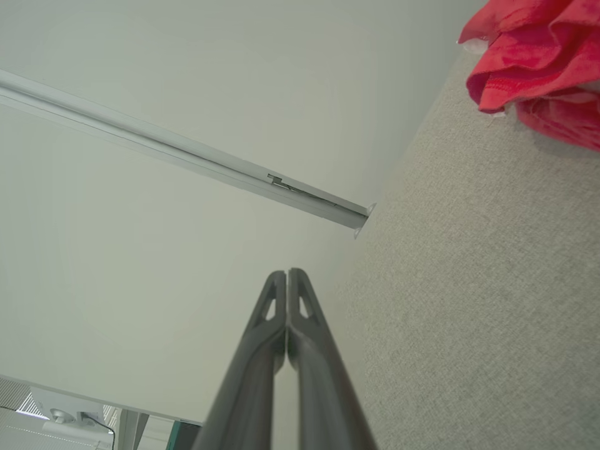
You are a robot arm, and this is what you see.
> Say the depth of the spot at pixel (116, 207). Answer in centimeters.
76.6
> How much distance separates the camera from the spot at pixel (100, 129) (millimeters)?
684
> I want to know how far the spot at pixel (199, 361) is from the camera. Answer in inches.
39.4
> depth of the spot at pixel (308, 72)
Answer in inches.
26.2
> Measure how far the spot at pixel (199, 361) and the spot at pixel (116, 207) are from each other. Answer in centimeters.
58.0
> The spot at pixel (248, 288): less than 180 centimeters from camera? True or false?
true
